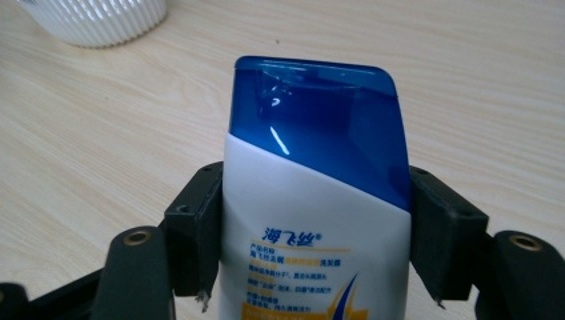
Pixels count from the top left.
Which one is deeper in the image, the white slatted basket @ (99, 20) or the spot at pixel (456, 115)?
The white slatted basket @ (99, 20).
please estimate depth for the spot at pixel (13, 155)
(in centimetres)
Roughly 23.5 cm.
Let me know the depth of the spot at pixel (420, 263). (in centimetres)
Roughly 8.1 cm.
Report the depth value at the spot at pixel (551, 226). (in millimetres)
Roughly 178 mm.
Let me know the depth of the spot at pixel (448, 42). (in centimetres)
Roughly 27.0 cm.
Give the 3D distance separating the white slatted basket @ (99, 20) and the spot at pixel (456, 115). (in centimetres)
Roughly 33.0 cm.
